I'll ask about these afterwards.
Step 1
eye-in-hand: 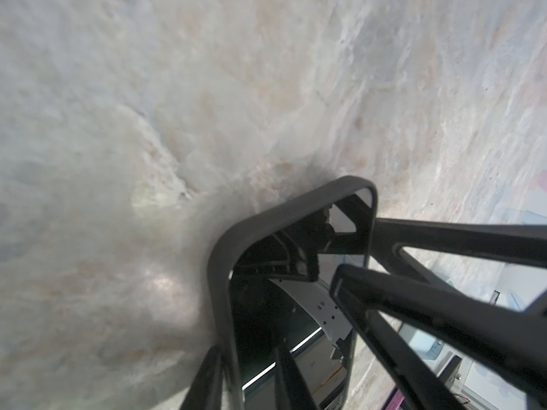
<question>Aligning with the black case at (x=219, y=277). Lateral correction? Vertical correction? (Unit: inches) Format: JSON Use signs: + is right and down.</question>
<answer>{"right_in": -0.3, "down_in": -1.4}</answer>
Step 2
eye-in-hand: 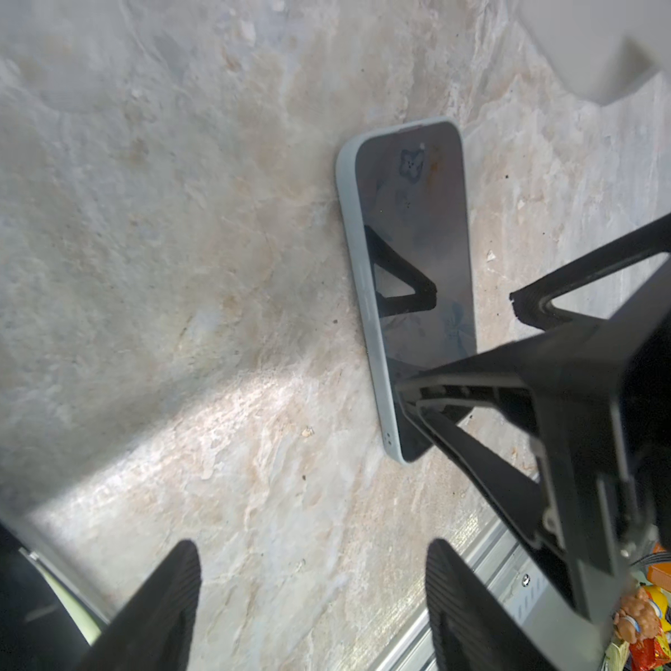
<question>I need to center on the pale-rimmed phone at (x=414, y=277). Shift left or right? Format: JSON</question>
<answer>{"result": "right"}</answer>
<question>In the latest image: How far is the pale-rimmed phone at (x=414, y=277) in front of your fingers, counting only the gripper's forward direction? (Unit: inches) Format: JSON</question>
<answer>{"result_in": 4.4}</answer>
